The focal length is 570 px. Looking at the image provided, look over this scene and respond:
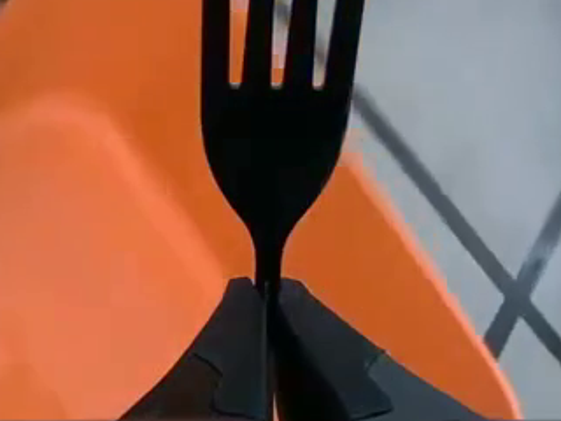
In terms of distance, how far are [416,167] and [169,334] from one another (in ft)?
4.944

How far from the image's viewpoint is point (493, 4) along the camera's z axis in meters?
2.149

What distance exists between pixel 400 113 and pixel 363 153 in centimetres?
22.0

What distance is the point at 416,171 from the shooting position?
1.710 m

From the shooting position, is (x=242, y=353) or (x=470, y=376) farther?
(x=470, y=376)

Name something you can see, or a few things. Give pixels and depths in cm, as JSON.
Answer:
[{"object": "black fork", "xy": [272, 142], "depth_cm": 10.4}]

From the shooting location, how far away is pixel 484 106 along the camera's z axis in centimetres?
196.1

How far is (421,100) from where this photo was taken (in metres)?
1.800

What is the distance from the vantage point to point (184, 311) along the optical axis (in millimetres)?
295

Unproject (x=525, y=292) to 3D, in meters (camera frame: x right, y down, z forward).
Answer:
(0.738, 0.249, 1.820)

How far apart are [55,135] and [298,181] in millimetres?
215

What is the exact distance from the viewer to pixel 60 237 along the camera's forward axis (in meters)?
0.271

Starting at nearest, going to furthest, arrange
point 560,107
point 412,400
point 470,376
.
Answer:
1. point 412,400
2. point 470,376
3. point 560,107

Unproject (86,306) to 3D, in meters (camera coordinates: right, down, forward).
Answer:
(-0.095, 0.047, 0.269)

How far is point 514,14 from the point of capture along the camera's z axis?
219.9cm

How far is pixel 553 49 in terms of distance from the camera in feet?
7.447

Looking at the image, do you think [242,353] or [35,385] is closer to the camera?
[242,353]

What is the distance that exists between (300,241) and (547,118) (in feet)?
6.974
